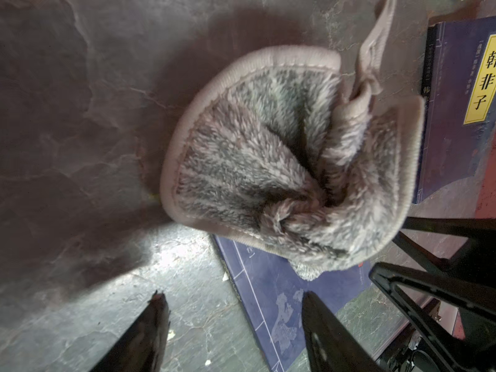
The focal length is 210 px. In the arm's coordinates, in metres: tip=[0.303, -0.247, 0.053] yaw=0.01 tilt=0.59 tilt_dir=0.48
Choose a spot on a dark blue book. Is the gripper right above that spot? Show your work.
Dark blue book: pixel (476, 49)
Spot straight below the gripper: (201, 258)
Offset right in the picture ~ 0.316 m
Offset up in the picture ~ 0.157 m
Picture right, in the arm's axes = (cos(yaw), sin(yaw)) = (cos(0.01), sin(0.01)) = (1.000, 0.010)
Picture up, in the arm's axes = (-sin(yaw), cos(yaw)) = (-0.010, 1.000)
Move = offset right * picture right + offset up * picture up = 0.316 * (1.000, 0.010) + 0.157 * (-0.010, 1.000) = (0.314, 0.160) m
Target = tip + move = (0.303, -0.247) + (0.314, 0.160) = (0.617, -0.087) m
Distance to move = sqrt(0.314**2 + 0.160**2) = 0.352 m
Lined up (within 0.02 m)? 0.352 >= 0.02, so no
